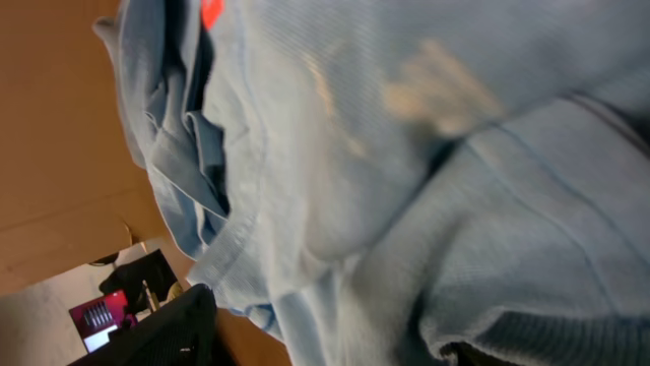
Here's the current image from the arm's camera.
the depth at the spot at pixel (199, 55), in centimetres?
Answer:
16.7
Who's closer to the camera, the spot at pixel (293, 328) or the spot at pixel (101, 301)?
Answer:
spot at pixel (293, 328)
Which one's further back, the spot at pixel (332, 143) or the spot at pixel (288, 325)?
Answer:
spot at pixel (288, 325)
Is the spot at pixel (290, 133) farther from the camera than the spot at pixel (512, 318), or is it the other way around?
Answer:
spot at pixel (290, 133)
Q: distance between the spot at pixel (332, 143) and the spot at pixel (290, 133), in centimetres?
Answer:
1.9
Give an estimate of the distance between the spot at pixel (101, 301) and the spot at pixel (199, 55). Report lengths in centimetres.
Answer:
326.6
